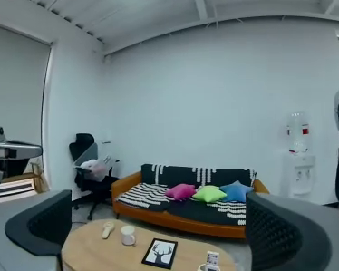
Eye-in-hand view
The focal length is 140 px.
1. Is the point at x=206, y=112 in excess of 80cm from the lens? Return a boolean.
true
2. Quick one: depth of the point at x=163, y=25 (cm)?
Looks like 174.4cm.
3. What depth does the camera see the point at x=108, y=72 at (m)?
Approximately 2.338m.
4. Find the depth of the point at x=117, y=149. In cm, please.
I'd estimate 225.8cm.
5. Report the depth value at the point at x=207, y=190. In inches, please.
I'd estimate 53.3in.
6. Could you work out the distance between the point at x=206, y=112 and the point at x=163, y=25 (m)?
About 1.479m.
